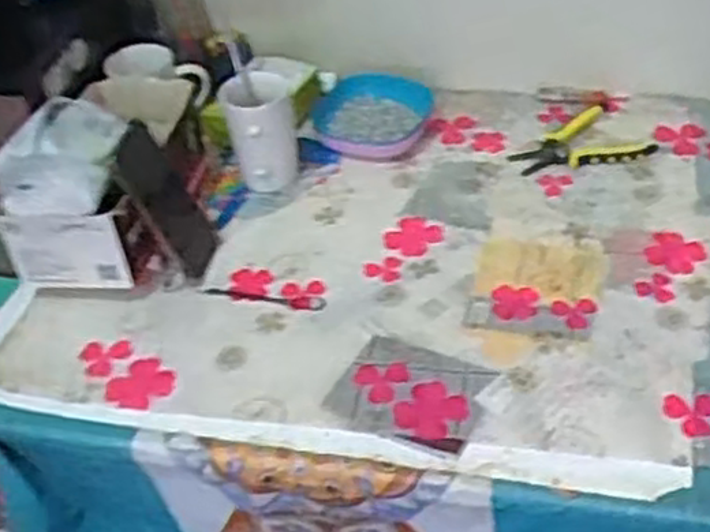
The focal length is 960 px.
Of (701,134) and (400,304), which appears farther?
(701,134)

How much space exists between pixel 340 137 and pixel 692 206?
0.405 metres

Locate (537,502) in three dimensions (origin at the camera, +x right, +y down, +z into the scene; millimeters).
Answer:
(147, 191, 766)

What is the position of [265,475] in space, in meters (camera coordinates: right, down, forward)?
(-0.076, 0.180, 0.830)

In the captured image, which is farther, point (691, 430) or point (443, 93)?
point (443, 93)

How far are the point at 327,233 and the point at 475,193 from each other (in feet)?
0.560

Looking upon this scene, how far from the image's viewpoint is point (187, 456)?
837 millimetres

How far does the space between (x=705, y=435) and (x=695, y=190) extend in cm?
32.5

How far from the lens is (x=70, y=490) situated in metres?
0.932

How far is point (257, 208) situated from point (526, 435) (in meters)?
0.421

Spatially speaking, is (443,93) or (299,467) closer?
(299,467)

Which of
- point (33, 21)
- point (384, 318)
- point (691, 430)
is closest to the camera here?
point (691, 430)

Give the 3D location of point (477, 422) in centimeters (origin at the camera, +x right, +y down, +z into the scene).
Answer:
(10.4, 13.4, 81.6)

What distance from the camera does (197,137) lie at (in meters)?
1.103

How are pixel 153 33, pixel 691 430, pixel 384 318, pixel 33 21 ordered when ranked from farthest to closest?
pixel 153 33 > pixel 33 21 > pixel 384 318 > pixel 691 430

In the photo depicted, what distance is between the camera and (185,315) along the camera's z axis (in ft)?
3.104

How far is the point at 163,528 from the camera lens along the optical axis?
0.979 m

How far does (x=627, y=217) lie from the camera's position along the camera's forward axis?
0.993m

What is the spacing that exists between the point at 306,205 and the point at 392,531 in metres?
0.368

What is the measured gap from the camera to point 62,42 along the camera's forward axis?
3.449 ft

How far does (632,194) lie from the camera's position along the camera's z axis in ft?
3.357

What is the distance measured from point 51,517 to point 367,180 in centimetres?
47.8

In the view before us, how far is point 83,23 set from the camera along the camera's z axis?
1080 mm
